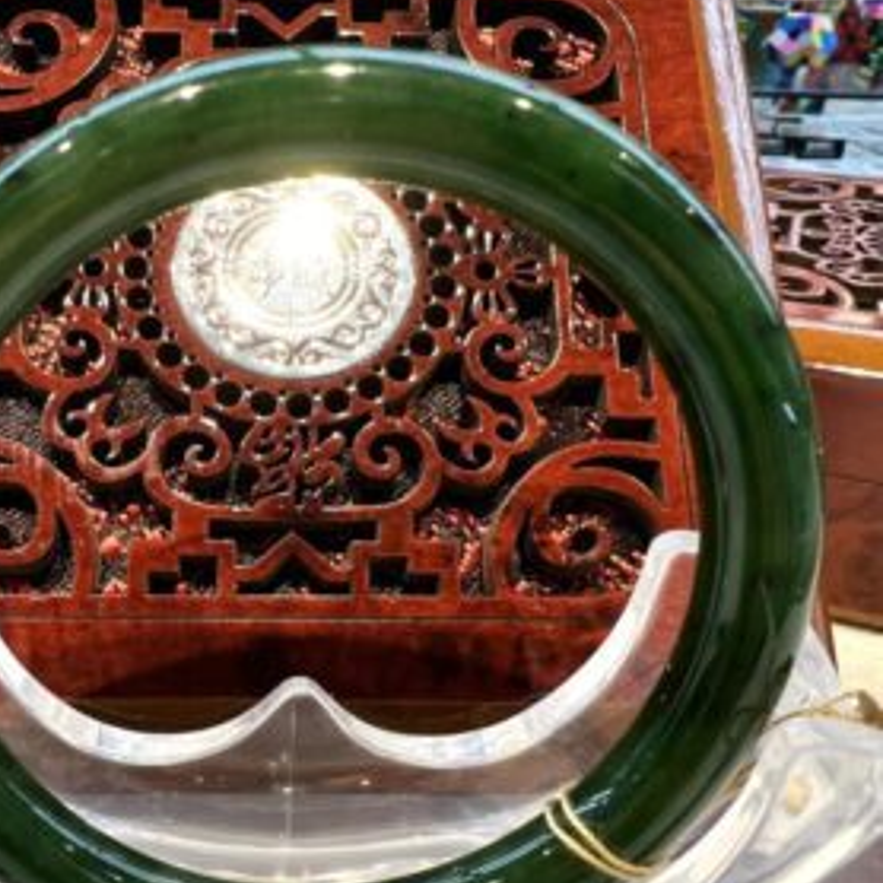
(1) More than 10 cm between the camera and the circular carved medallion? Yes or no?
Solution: Yes
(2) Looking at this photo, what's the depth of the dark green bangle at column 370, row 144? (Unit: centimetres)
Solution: 17.8
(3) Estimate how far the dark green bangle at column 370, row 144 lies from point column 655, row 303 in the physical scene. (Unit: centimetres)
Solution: 2.6
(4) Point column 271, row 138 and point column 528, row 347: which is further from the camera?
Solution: point column 528, row 347
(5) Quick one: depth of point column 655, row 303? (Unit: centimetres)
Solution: 18.1
